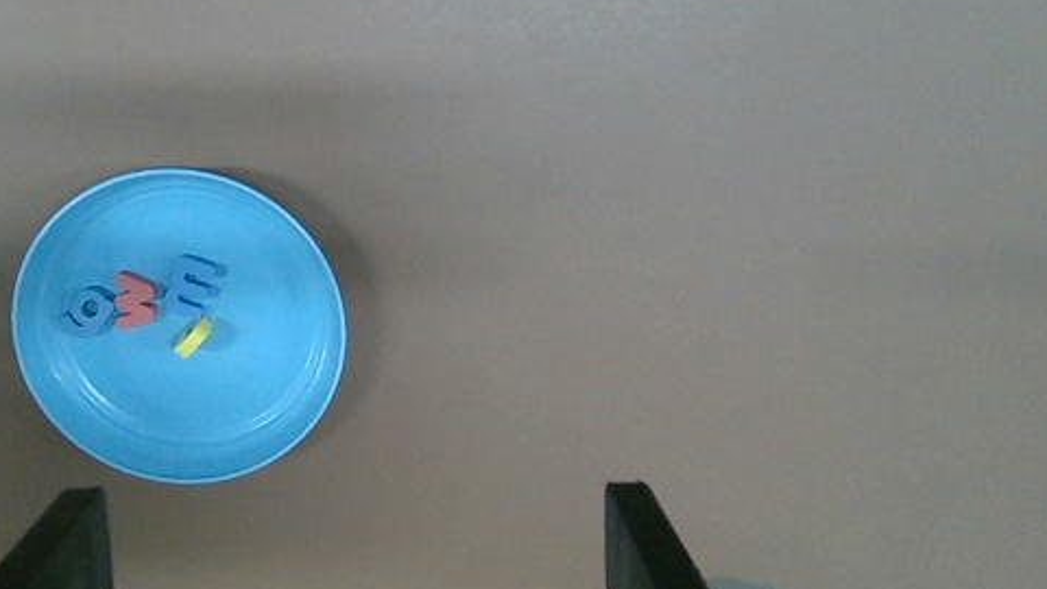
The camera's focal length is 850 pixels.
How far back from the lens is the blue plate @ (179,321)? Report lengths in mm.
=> 517 mm
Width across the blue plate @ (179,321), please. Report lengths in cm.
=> 19.5 cm
